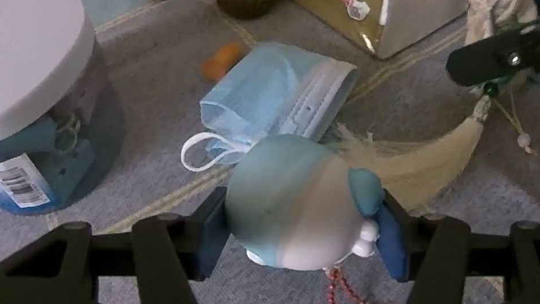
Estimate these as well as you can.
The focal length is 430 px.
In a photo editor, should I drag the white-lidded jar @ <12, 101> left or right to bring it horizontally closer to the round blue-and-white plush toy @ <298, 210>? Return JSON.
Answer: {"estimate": "right"}
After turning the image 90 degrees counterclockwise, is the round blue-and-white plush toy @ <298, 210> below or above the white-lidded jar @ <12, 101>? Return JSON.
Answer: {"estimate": "above"}
